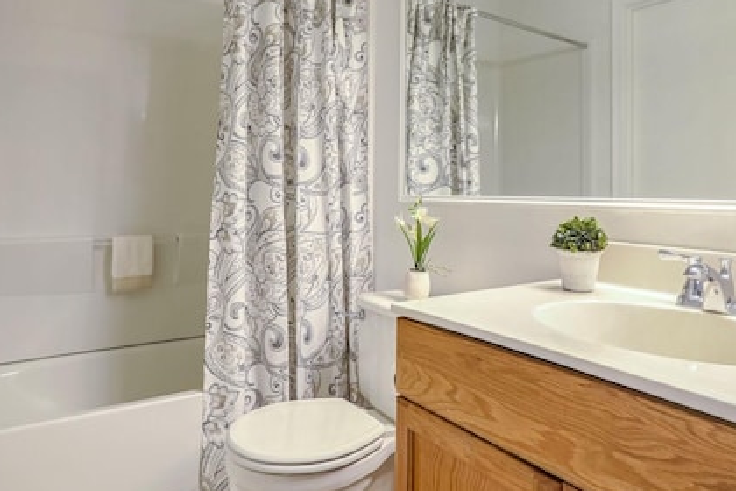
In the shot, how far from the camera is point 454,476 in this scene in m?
0.85

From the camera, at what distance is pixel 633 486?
0.59 m

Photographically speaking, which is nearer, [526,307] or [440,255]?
[526,307]

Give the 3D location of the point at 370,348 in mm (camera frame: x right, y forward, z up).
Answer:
(11, 1654, -335)

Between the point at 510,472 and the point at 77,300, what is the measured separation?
212 cm

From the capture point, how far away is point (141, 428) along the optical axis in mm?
1640

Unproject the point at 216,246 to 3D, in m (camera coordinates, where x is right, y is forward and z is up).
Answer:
(-0.51, 1.67, 0.00)

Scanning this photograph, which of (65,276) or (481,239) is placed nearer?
(481,239)

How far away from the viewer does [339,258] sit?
1869 millimetres

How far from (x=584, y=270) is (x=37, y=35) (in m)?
2.37

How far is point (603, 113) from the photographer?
1.20 meters

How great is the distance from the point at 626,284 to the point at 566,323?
0.25 meters

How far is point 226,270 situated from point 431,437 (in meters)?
1.00

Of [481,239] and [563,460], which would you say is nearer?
[563,460]

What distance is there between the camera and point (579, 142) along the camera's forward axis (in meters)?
1.26

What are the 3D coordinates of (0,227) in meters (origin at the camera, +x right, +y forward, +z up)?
(-1.54, 2.10, 0.08)

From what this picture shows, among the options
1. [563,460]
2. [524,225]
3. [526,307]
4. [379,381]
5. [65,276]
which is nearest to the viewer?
[563,460]

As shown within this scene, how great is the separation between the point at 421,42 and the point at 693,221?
42.0 inches

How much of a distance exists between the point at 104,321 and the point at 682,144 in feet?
7.64

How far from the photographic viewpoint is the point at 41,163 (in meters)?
2.16

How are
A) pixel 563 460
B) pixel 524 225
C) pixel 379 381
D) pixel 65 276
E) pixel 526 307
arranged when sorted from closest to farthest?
1. pixel 563 460
2. pixel 526 307
3. pixel 524 225
4. pixel 379 381
5. pixel 65 276

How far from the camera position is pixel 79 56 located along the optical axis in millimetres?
2181

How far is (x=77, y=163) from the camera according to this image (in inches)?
87.6
